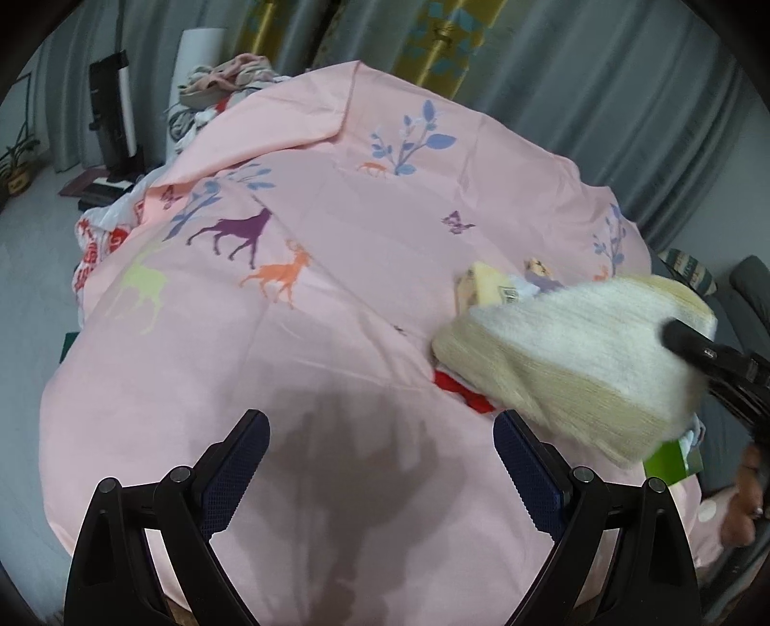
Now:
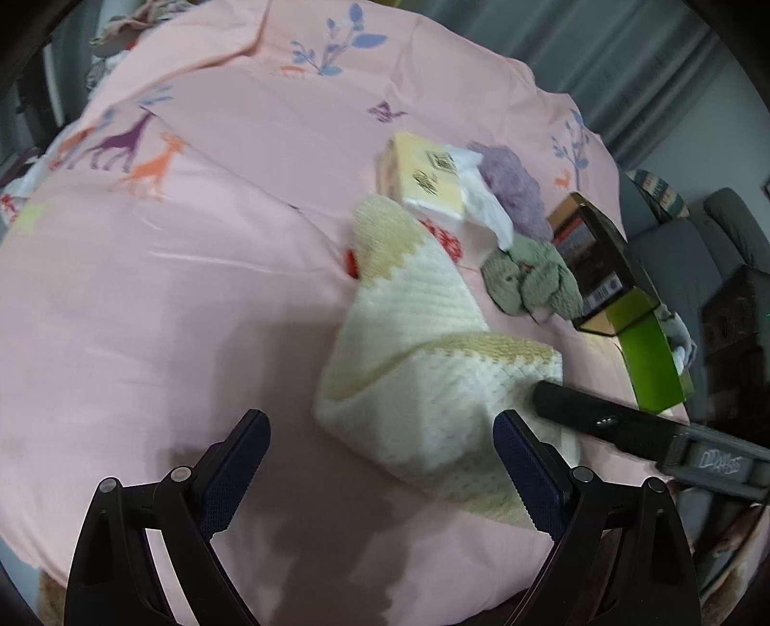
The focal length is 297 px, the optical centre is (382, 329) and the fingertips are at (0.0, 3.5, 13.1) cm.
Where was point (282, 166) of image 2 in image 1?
[385, 286]
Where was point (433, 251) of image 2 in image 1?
[512, 381]
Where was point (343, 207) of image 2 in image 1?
[433, 330]
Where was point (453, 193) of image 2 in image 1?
[518, 328]
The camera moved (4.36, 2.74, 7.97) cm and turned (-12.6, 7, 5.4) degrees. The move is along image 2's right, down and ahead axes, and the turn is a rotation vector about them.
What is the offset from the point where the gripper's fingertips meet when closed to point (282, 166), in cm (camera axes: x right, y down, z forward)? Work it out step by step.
Match in image 1: (385, 286)
Lens distortion: too large to triangulate
Depth by eye ≈ 21.6 cm
Right of the camera ≈ -8.5 cm
Down from the camera ≈ -13.9 cm
Offset = (right, down, depth) - fingertips = (-8.5, -13.9, 21.6) - (0.0, 3.5, 13.1) = (-8.5, -17.4, 8.5) cm
Between the fingers? no
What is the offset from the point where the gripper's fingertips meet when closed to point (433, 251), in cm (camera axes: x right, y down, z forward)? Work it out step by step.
Match in image 1: (512, 381)
Lens distortion: too large to triangulate
Depth by eye ≈ 14.7 cm
Right of the camera ≈ 2.6 cm
Down from the camera ≈ -4.0 cm
Offset = (right, down, depth) - fingertips = (2.6, -4.0, 14.7) - (0.0, 3.5, 13.1) = (2.6, -7.5, 1.6) cm
Between the fingers? no
